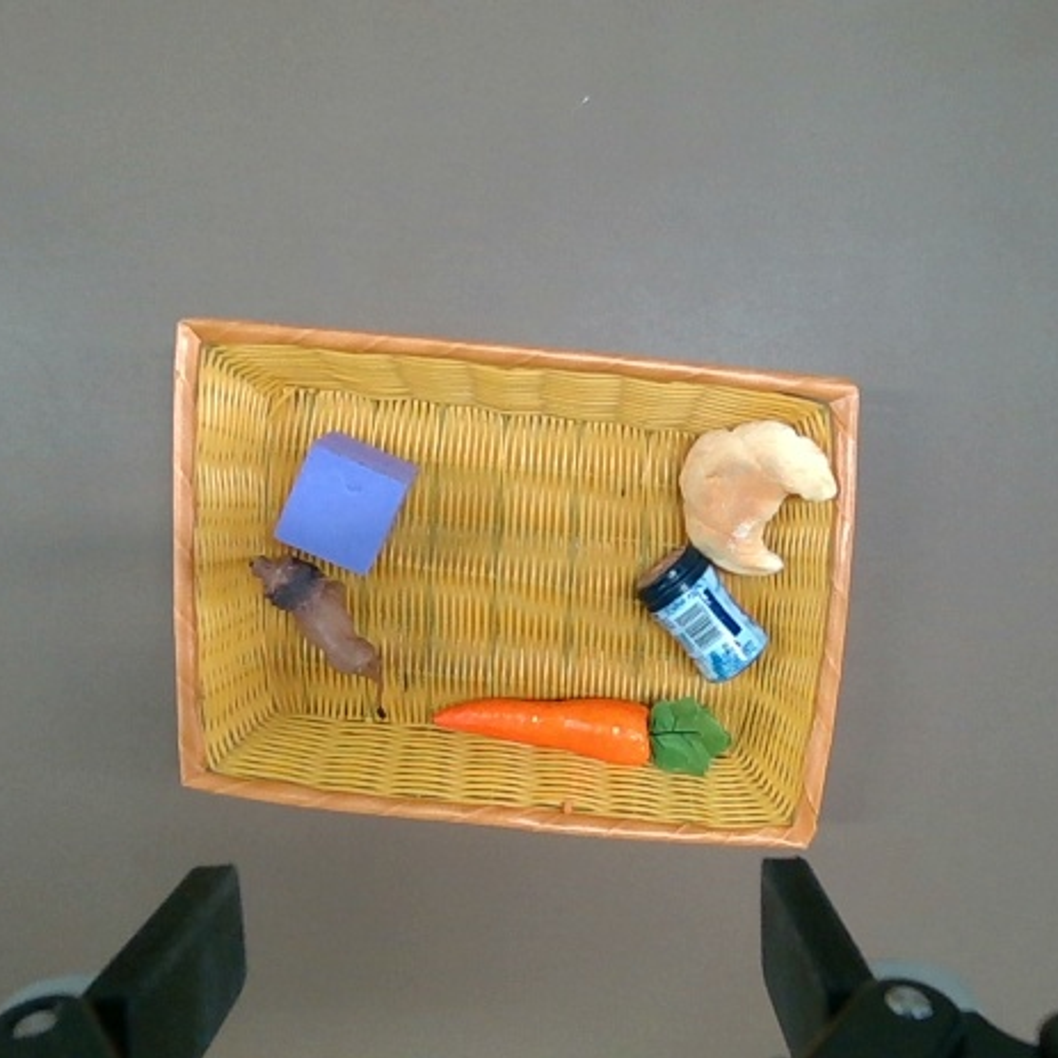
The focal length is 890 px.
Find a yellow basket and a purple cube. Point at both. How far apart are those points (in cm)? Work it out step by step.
Yellow basket: pixel (549, 455), depth ~ 56.7 cm
Purple cube: pixel (346, 497), depth ~ 51.2 cm
Gap in the image plane ~ 12.1 cm
Depth gap = 56.7 - 51.2 = 5.5 cm
Straight-line distance = sqrt(gap in the image plane**2 + depth gap**2) = sqrt(12.1**2 + 5.5**2) = 13.3 cm
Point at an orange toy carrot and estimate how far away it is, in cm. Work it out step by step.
Pixel: (595, 730)
Opposite edges: (441, 728), (649, 732)
Size in pixels = sqrt((649 - 441)**2 + (732 - 728)**2) = 208 px
Real size ~ 13.8 cm
Depth = focal length * real size / size in pixels = 890 * 13.8 / 208 = 59.0 cm
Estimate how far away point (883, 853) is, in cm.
60.5
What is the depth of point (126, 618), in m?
0.587
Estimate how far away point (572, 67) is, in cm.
54.0
